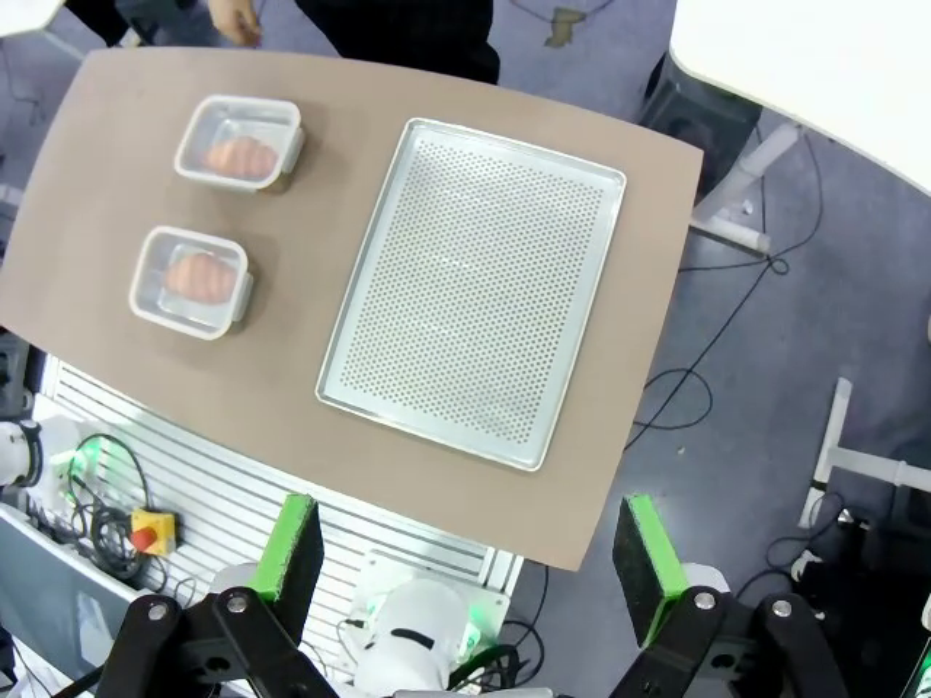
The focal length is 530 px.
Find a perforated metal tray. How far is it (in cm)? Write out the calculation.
Pixel: (473, 288)
Edge pixels: (425, 438), (519, 141)
Apparent span = sqrt((519 - 425)^2 + (438 - 141)^2) = 312 px
Actual span ≈ 41.1 cm
Depth = focal length * actual span / apparent span = 530 * 41.1 / 312 = 69.8 cm
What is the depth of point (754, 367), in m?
1.462
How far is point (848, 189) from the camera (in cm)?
143.0
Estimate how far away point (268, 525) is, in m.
0.825
